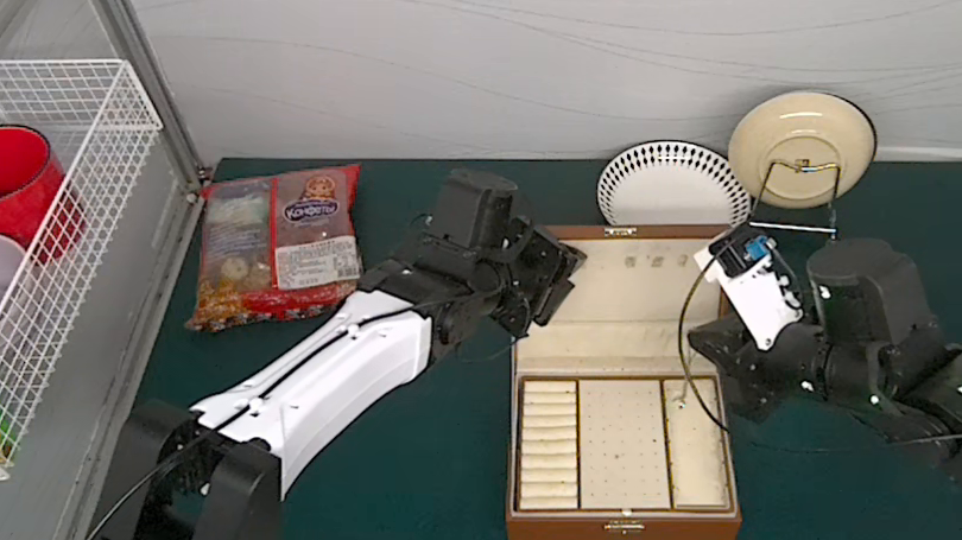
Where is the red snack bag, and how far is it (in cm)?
(285, 243), 109.4 cm
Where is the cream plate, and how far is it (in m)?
(795, 151), 1.055 m
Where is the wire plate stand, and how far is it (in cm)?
(752, 220), 113.6 cm
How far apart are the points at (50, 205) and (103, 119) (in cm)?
10.4
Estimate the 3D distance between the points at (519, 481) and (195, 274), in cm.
51.4
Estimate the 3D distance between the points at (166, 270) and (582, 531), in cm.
69.5
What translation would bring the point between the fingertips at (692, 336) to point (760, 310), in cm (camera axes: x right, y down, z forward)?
3.8, -3.1, -9.9
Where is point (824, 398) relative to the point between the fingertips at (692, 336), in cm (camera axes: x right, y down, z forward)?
8.3, 3.4, -11.5
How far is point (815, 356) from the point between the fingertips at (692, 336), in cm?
14.7
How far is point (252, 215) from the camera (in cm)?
111.8
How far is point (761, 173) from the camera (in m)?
1.08
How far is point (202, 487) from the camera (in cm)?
51.0
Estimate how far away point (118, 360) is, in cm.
108.6
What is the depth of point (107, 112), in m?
0.73
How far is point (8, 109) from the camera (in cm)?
79.9
